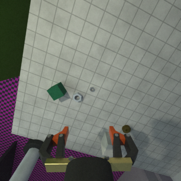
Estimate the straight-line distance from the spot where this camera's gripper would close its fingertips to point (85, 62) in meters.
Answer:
0.19

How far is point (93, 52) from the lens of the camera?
0.848 feet

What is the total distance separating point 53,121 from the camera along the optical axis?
33.9 cm

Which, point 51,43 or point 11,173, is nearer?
point 51,43

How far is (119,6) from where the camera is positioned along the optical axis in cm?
22.3

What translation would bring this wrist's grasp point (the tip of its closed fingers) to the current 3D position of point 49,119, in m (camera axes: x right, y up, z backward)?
(-0.146, -0.044, -0.194)

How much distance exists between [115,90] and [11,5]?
73.8 cm

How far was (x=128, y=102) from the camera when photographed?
1.034ft

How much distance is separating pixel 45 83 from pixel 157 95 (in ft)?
1.19

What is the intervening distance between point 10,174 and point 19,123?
1.78 meters

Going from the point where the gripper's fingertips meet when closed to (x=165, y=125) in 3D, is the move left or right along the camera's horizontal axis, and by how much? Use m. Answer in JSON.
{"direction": "right", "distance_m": 0.287}

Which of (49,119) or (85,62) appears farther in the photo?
(49,119)

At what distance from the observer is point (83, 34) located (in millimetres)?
243

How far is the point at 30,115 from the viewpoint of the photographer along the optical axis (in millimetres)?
329

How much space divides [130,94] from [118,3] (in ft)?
0.80

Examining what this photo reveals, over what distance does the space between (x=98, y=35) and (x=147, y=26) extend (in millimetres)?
125

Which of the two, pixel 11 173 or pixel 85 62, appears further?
pixel 11 173

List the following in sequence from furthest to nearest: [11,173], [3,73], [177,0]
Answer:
1. [11,173]
2. [3,73]
3. [177,0]

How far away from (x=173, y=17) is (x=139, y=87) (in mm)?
190

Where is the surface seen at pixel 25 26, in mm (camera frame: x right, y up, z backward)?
(-469, 459, -674)

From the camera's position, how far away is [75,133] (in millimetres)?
362

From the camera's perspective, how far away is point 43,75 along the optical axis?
0.28m

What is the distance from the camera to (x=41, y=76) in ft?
0.92

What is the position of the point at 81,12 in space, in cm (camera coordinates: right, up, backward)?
(-2.2, 19.1, -22.6)

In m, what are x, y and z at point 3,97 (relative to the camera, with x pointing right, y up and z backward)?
(-0.896, -0.072, -0.962)

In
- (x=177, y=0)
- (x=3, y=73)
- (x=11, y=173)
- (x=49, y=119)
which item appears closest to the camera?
(x=177, y=0)

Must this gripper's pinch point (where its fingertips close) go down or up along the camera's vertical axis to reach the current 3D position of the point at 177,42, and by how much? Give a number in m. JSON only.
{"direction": "up", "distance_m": 0.189}
